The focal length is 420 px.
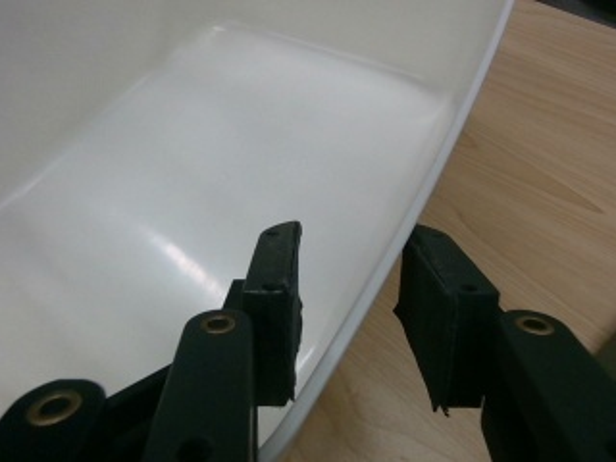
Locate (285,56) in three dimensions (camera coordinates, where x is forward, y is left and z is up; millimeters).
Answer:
(278, 15, 116)

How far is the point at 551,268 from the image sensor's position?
0.193m

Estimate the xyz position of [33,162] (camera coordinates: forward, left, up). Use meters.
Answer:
(0.215, 0.140, 0.035)

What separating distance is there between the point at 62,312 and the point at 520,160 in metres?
0.243

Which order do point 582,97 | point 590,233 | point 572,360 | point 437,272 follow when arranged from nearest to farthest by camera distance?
point 572,360 < point 437,272 < point 590,233 < point 582,97

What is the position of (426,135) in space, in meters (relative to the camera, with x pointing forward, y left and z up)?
(0.235, -0.067, 0.054)

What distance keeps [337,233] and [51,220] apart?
0.455ft

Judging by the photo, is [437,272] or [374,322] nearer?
[437,272]

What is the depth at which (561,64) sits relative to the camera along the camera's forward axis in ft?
0.941

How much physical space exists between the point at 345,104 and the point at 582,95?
6.21 inches

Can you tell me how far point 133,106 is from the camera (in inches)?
9.76

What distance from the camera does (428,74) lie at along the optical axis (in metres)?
0.254

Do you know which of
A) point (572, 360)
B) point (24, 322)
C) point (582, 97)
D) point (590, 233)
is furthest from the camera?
point (582, 97)

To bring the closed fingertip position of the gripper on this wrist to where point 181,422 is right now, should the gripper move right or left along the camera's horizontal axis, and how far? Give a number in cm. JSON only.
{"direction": "left", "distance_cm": 2.5}

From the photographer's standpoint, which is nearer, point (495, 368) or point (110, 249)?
point (495, 368)

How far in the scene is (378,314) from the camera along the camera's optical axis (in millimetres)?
180

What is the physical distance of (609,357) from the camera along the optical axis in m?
0.162

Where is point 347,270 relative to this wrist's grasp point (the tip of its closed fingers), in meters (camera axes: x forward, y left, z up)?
(0.075, -0.007, -0.011)

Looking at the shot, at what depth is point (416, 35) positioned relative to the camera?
246mm

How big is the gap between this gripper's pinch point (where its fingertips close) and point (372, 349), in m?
0.074

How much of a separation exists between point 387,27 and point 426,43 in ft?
0.084

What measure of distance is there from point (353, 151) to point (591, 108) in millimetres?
161

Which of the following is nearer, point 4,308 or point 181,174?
point 4,308

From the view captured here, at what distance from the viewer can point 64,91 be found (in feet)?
0.713

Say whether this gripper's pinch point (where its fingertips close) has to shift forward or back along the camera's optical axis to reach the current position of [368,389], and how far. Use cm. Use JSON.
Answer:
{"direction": "forward", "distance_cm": 5.0}

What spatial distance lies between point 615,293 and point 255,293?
0.187 metres

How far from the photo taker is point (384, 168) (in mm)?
222
